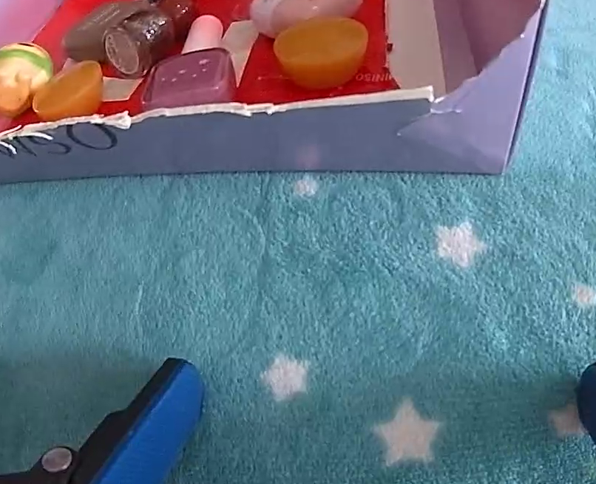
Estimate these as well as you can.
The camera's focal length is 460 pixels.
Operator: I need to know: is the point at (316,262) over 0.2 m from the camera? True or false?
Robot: false
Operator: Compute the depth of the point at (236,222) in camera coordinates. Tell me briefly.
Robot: I'd say 0.146 m.
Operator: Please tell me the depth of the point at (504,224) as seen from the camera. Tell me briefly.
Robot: That's 0.130 m.
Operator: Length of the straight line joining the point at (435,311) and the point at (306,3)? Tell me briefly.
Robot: I'd say 0.142 m.
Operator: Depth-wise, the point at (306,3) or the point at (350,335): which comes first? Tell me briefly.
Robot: I'd say the point at (350,335).
